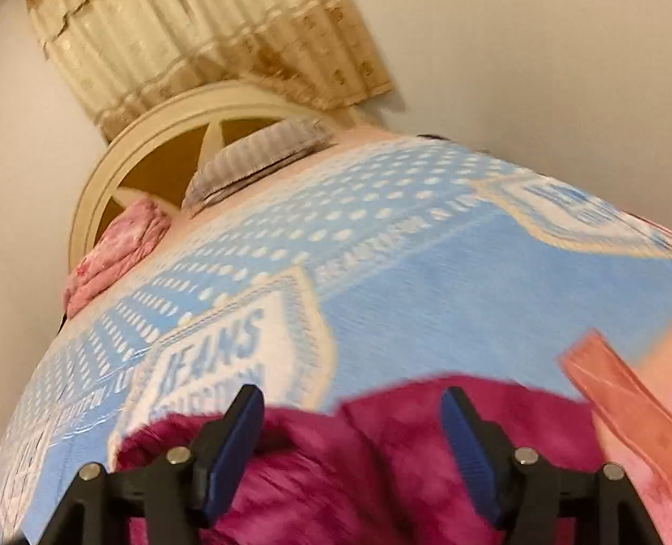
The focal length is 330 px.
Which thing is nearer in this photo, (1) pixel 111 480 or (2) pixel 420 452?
(1) pixel 111 480

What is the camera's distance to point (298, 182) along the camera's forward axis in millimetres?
903

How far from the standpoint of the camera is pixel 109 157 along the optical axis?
1.260 meters

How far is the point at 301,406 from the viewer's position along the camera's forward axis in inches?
10.56

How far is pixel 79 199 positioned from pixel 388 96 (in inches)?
66.08

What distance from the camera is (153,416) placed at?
0.326 meters

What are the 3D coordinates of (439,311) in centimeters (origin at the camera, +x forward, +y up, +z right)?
(29.1, -3.5, 9.5)

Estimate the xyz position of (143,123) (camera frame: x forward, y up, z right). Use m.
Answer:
(1.239, 0.732, -0.909)

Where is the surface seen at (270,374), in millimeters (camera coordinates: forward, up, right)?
(315, -102, -67)

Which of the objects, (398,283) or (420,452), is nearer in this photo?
(420,452)

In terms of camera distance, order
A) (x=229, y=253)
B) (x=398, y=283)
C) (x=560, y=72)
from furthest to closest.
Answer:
(x=560, y=72)
(x=229, y=253)
(x=398, y=283)

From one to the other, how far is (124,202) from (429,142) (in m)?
1.433

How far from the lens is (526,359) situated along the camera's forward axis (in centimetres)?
21.0

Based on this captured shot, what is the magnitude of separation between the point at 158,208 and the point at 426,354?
154.8 centimetres

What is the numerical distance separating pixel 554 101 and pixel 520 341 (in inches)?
52.32

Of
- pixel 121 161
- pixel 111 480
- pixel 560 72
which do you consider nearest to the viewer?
pixel 111 480

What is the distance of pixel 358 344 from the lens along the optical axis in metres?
0.300

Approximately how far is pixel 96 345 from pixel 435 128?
174.6 cm

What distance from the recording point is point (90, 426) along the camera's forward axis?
1.196 ft

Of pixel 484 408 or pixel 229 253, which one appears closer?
pixel 484 408

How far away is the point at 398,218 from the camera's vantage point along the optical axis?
47.1 cm

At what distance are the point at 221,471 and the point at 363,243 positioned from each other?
1.315 ft

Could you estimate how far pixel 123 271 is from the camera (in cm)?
105.7
